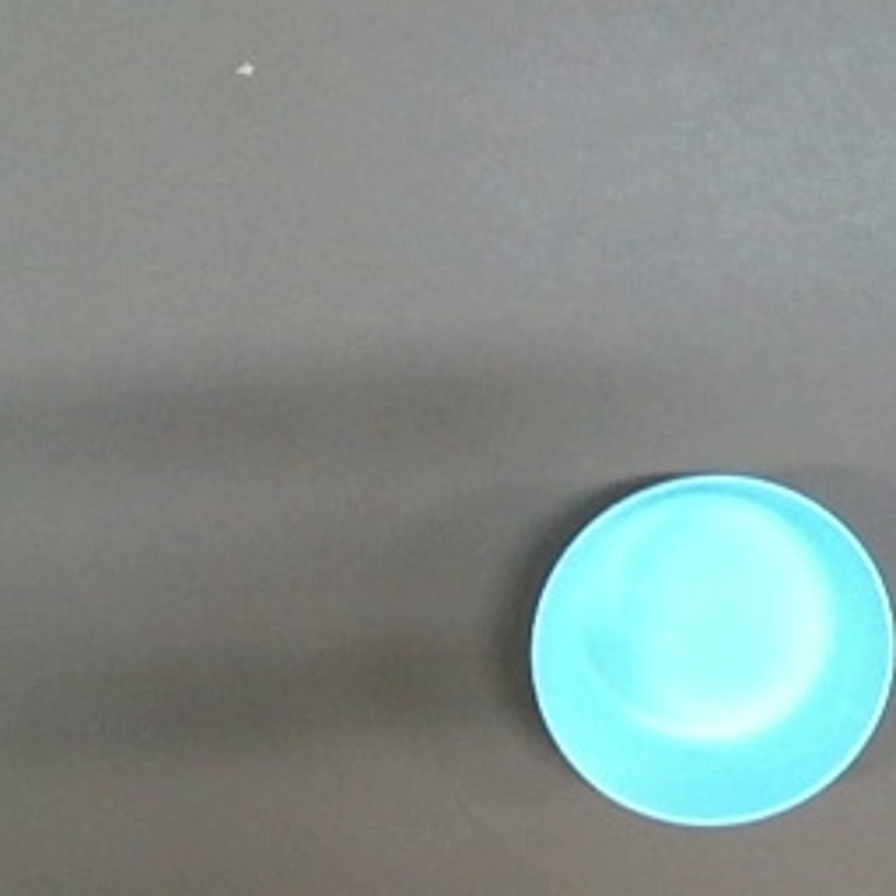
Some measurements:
the blue bowl - width (m): 0.124
